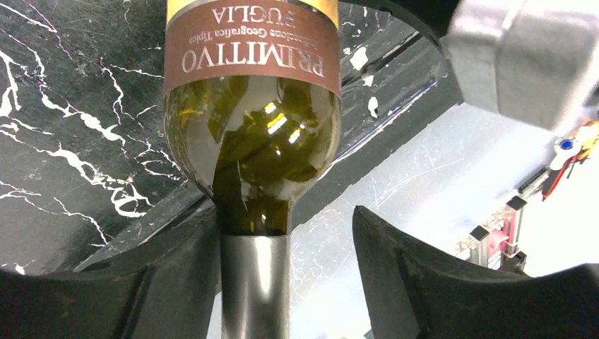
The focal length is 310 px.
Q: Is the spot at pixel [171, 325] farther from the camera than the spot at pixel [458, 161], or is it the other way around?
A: spot at pixel [458, 161]
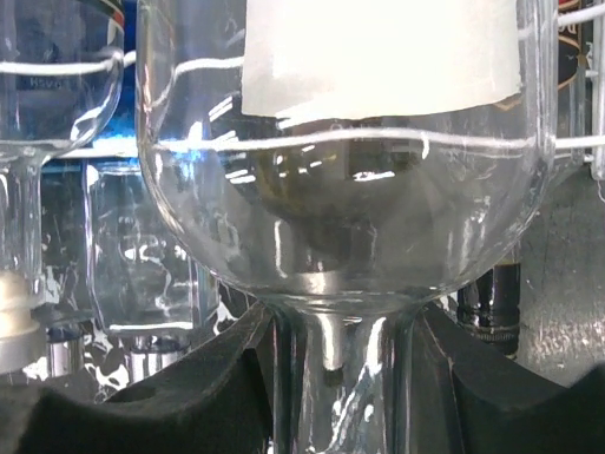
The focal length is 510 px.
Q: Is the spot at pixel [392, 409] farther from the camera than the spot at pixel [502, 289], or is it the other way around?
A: spot at pixel [502, 289]
